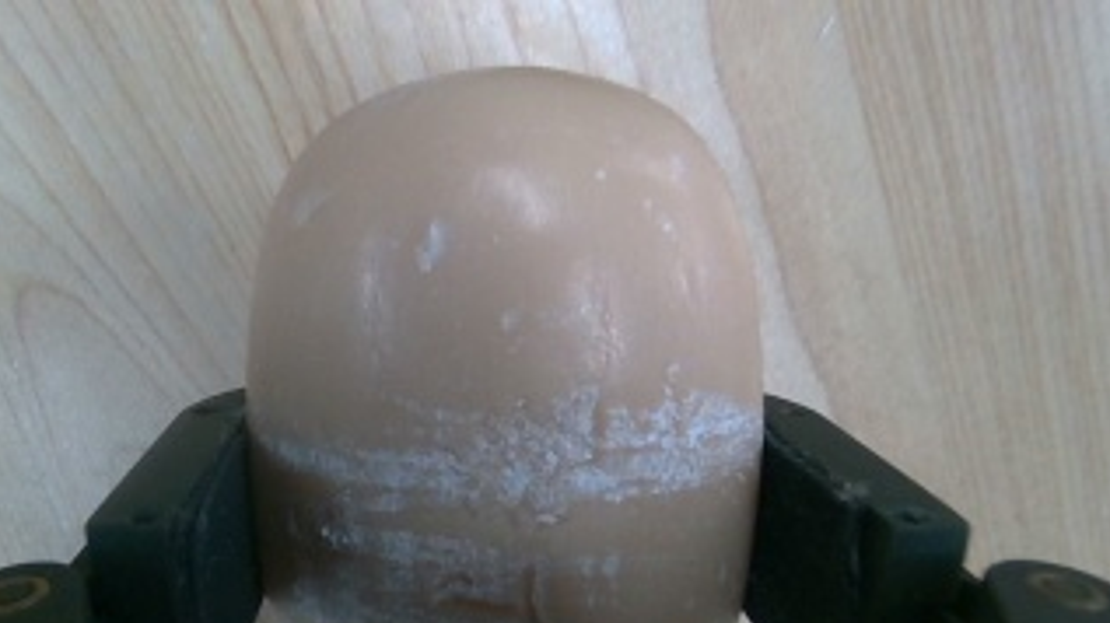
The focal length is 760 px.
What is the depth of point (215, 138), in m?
0.113
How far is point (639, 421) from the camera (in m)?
0.066
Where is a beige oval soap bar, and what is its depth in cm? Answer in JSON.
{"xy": [505, 376], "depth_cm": 6.4}
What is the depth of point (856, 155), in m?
0.117
